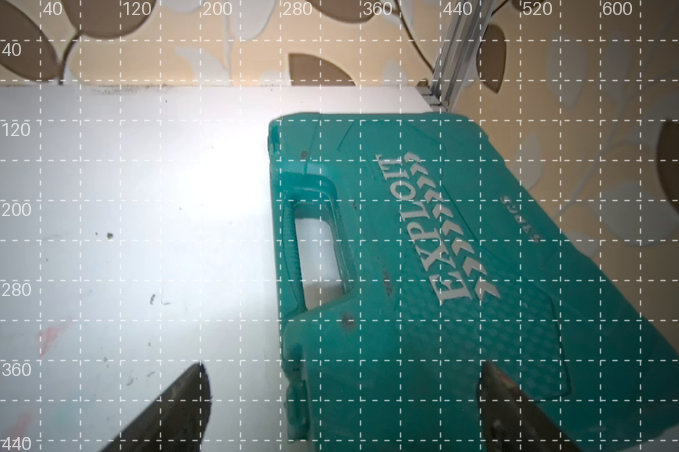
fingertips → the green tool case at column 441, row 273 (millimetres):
96
